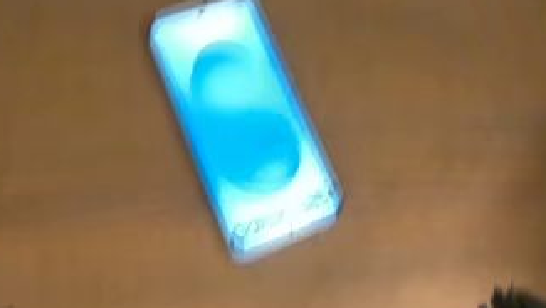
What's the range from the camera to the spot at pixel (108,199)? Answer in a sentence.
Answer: The distance from the camera to the spot at pixel (108,199) is 0.318 meters.
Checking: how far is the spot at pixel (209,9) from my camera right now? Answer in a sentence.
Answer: The camera depth at the spot at pixel (209,9) is 0.354 meters.
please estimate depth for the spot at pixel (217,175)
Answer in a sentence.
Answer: The spot at pixel (217,175) has a depth from the camera of 0.331 meters.
